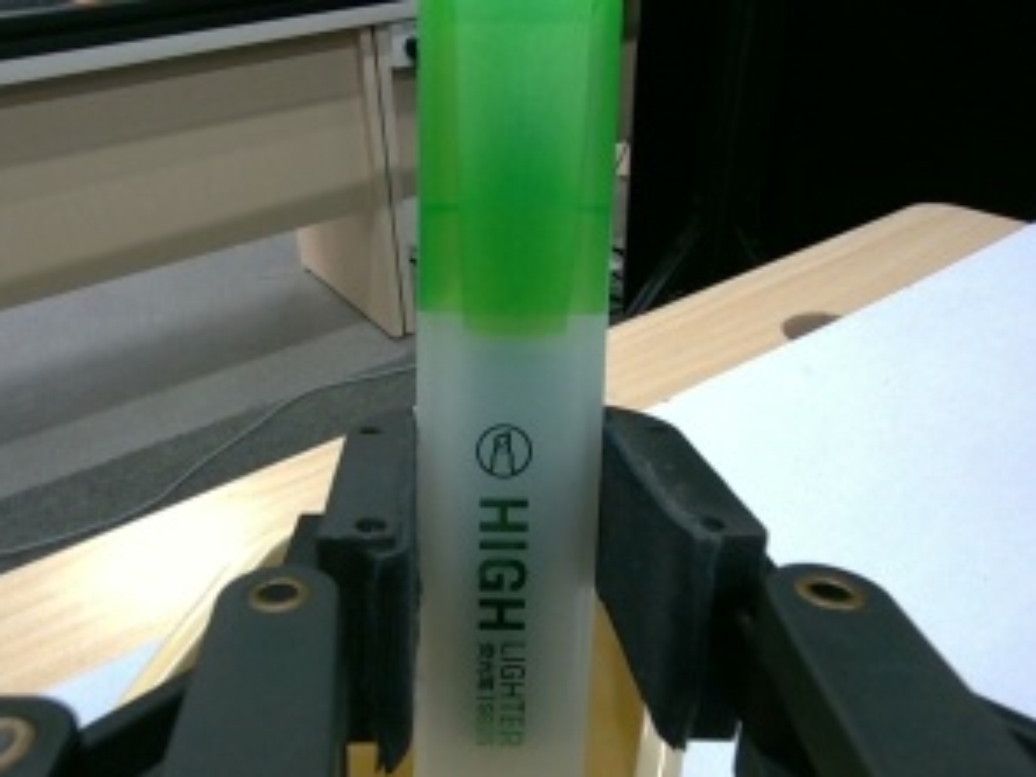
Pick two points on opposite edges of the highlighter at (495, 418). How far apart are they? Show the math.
Actual span ~ 2.1 cm
Endpoints: (416, 418), (598, 420)
Span in pixels = sqrt((598 - 416)**2 + (420 - 418)**2) = 182 px
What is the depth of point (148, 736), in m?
0.066
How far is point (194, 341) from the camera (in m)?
1.948
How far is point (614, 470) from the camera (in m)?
0.090
